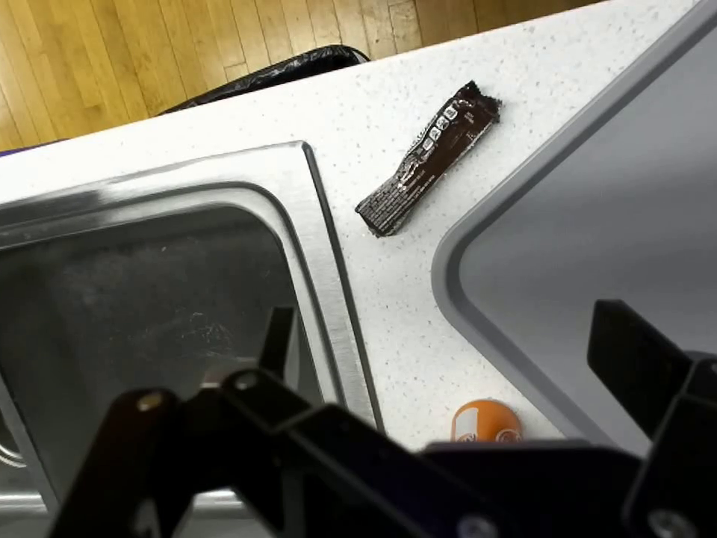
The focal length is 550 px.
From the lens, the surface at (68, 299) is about 66.9 cm away.
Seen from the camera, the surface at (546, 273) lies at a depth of 40.8 cm.
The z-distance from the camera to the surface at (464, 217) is 39.3 cm.
